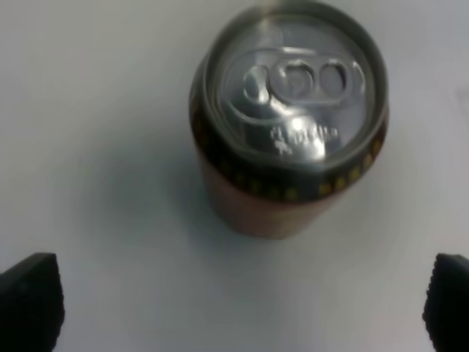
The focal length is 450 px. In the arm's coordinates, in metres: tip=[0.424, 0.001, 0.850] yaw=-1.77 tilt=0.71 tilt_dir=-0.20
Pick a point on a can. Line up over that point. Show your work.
Can: pixel (289, 108)
Spot straight below the gripper: (232, 304)
Error right in the image ≈ 0.013 m
Error up in the image ≈ 0.048 m
Image right, in the arm's axes = (cos(yaw), sin(yaw)) = (cos(-1.77), sin(-1.77)) = (-0.198, -0.980)
Image up, in the arm's axes = (-sin(yaw), cos(yaw)) = (0.980, -0.198)
Move = error right × image right + error up × image up = 0.013 × (-0.198, -0.980) + 0.048 × (0.980, -0.198) = (0.044, -0.022) m
Goal = tip + move = (0.424, 0.001) + (0.044, -0.022) = (0.468, -0.021) m
Length of the move = √(0.044² + (-0.022)²) = 0.049 m
Lined up before moving (within 0.02 m)? 0.049 ≥ 0.02, so no
